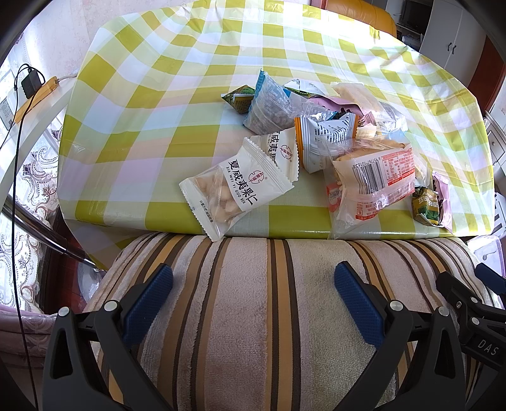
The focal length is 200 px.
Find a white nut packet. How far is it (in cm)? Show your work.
Location: (245, 181)
Edge pixels: (194, 214), (271, 160)
Apparent size = sqrt((271 - 194)^2 + (214 - 160)^2) = 94 px
Real size: about 7.7 cm
Depth = focal length * real size / apparent size = 200 * 7.7 / 94 = 16.4 cm
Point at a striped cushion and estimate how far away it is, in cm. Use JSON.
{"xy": [253, 327], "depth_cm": 8.2}
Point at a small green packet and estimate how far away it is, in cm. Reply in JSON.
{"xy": [239, 99], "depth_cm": 20.2}
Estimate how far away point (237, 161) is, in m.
0.16
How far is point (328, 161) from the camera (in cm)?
15.9
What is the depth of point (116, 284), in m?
0.11
